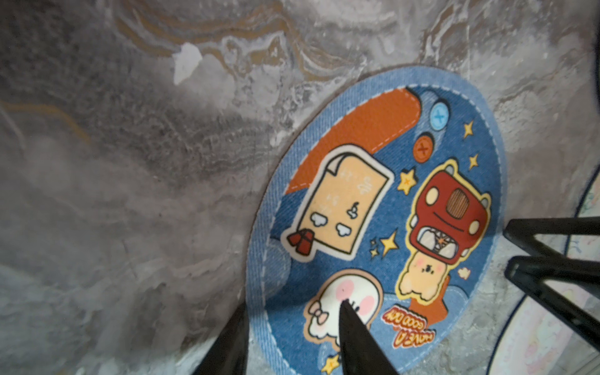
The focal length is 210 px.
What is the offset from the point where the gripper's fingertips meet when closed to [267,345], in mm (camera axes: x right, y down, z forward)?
(-14, 22, 8)

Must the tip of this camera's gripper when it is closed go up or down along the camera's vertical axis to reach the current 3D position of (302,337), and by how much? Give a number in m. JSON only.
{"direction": "down", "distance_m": 0.022}

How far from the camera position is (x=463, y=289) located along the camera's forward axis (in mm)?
154

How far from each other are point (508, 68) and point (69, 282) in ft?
0.730

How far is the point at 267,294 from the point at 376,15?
12.2 centimetres

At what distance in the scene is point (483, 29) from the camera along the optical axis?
0.349ft

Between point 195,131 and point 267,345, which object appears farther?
point 267,345

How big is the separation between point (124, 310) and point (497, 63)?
20.8 cm

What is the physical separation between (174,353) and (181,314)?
17 mm

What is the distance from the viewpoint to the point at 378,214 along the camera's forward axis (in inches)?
4.29

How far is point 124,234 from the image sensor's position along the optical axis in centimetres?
7.2

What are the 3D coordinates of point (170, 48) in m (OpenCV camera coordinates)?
(-0.039, -0.041, 0.065)

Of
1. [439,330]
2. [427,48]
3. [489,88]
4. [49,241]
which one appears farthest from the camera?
[439,330]

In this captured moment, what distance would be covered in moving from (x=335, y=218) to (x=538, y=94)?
0.514 ft

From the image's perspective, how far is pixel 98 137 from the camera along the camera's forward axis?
0.064 m

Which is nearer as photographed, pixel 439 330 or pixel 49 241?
pixel 49 241

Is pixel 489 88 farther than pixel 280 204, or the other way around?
pixel 489 88

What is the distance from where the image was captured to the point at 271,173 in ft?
0.279

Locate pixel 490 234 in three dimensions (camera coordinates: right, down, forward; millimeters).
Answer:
(139, 30, 150)

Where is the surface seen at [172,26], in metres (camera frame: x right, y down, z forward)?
(-0.037, -0.047, 0.064)

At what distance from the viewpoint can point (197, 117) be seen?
0.072 metres

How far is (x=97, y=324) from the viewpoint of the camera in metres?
0.075

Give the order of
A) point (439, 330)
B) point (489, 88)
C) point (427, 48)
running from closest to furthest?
point (427, 48), point (489, 88), point (439, 330)

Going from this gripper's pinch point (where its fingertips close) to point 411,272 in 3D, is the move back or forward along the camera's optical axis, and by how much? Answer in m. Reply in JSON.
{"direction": "forward", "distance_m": 0.033}

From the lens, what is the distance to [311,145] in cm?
8.8

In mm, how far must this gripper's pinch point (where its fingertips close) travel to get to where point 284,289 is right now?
9

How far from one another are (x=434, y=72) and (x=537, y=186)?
139 millimetres
